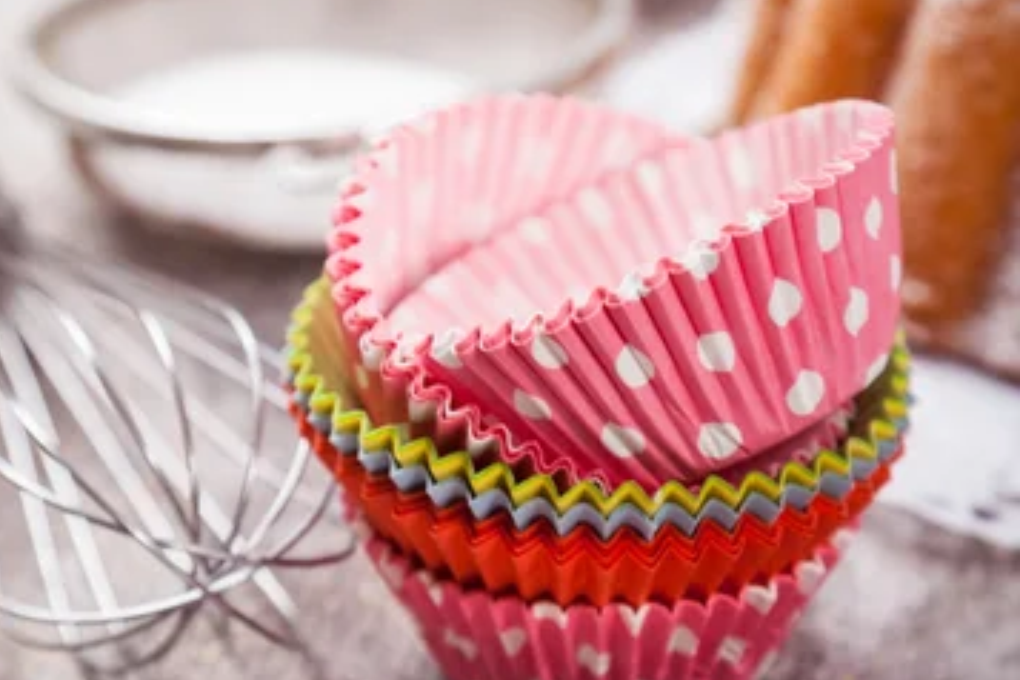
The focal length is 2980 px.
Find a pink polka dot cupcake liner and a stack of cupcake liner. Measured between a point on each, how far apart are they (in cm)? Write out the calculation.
Pink polka dot cupcake liner: pixel (621, 287), depth ≈ 31.6 cm
Stack of cupcake liner: pixel (610, 395), depth ≈ 32.0 cm
Difference in the image plane ≈ 1.2 cm
Depth difference = 32.0 − 31.6 = 0.4 cm
Straight-line distance = √(difference in the image plane² + depth difference²) = √(1.2² + 0.4²) = 1.3 cm
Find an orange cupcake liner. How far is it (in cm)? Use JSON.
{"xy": [590, 552], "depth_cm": 32.7}
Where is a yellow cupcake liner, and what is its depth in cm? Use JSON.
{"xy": [481, 478], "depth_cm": 32.5}
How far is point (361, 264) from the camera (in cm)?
33.8
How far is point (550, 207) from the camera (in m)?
0.359
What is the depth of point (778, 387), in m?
0.323
